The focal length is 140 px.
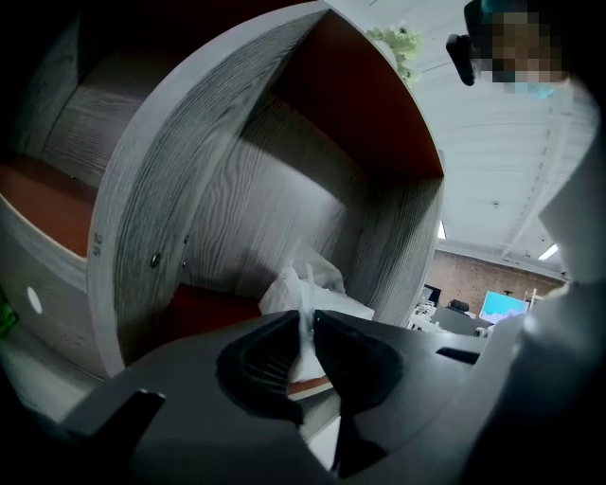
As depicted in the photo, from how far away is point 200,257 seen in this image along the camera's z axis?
0.13 m

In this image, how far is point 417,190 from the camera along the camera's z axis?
0.598 ft

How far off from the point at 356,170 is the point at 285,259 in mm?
183

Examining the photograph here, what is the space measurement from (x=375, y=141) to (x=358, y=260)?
0.19 m

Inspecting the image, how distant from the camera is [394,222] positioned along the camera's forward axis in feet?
0.67

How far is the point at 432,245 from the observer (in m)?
0.15

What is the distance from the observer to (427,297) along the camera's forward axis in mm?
1588

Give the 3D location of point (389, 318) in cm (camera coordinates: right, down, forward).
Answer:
(11.9, 10.4, 16.7)

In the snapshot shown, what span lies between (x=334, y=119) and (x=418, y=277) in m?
0.23

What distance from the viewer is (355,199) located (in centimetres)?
22.4

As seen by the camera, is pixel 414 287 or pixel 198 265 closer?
pixel 198 265

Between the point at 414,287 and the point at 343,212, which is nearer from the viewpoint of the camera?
the point at 414,287

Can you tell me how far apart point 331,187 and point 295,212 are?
69 millimetres

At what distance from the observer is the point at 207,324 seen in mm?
106

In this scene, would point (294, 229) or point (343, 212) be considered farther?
point (343, 212)

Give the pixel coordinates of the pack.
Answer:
(308, 285)

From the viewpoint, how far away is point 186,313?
0.10m

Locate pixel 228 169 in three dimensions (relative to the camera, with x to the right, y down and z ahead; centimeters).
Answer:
(-7.8, -7.8, 13.0)
